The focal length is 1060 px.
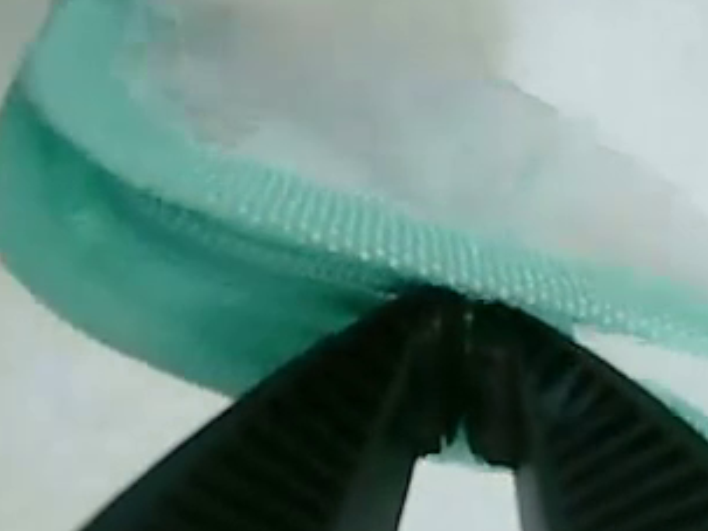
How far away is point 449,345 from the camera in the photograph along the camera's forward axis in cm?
12.7

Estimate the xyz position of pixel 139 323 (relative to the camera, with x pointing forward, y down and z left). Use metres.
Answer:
(0.141, 0.007, 0.027)

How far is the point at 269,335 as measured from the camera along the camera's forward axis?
0.458 ft

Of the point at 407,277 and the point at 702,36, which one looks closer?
the point at 407,277

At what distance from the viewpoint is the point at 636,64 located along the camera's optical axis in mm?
313

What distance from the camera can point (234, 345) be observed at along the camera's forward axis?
0.140 metres

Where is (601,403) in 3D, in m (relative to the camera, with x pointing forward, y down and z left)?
(0.110, 0.014, -0.026)

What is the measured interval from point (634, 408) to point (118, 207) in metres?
0.070

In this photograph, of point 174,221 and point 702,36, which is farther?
point 702,36

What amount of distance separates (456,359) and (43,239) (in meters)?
0.055

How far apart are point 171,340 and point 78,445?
0.560 ft

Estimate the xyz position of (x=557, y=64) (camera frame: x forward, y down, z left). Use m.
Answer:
(0.309, -0.060, -0.061)

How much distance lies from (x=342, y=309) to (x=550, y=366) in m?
0.033

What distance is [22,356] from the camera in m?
0.294

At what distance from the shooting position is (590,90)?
12.29 inches

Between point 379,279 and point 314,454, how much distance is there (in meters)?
0.039

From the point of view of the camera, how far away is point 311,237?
13.4 cm

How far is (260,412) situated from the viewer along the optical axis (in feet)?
0.355

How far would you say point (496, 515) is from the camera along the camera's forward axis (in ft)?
1.057

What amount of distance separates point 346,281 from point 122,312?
2.8 centimetres
